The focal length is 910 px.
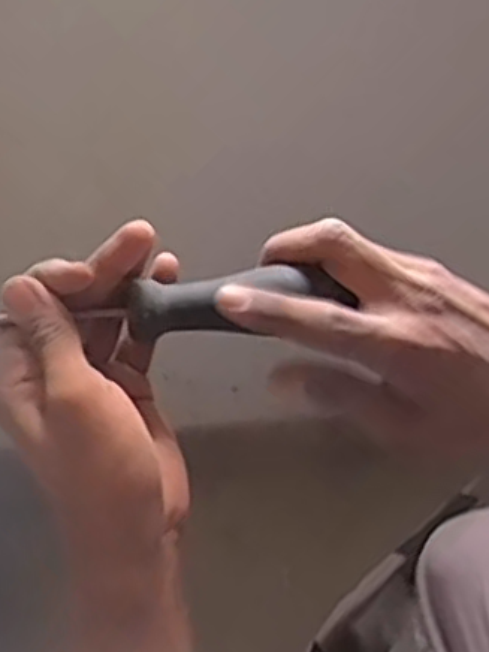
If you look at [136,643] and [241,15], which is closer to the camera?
[136,643]

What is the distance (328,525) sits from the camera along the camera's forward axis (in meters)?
1.231

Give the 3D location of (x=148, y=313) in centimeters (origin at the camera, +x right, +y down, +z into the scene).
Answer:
(-4.1, -0.6, 38.6)

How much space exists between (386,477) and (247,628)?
0.887 ft

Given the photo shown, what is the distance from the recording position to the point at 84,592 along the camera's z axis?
35.9 cm

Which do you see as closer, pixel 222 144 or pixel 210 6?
pixel 210 6

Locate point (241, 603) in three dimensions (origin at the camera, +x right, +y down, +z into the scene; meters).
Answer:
(-0.006, 0.364, 1.206)

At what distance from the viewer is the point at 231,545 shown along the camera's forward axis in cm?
121.0

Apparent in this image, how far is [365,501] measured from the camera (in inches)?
48.78

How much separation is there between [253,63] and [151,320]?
629 mm

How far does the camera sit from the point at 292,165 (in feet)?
3.323

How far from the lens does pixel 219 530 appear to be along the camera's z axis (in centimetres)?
121.3

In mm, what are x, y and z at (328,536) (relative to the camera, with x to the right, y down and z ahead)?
(109, 279, 1230)

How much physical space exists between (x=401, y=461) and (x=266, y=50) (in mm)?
580

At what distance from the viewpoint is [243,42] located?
93.9 centimetres

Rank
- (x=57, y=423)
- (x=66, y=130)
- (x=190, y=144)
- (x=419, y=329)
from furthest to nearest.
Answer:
(x=190, y=144)
(x=66, y=130)
(x=419, y=329)
(x=57, y=423)

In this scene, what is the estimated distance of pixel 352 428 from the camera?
122.6 centimetres

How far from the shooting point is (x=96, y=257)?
377 mm

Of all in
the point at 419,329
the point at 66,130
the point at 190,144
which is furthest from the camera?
the point at 190,144

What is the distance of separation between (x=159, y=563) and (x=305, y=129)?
0.703 m

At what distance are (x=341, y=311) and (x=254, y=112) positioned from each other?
0.657 metres

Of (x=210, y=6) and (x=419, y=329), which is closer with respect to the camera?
(x=419, y=329)

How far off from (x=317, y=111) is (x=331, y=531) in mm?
564
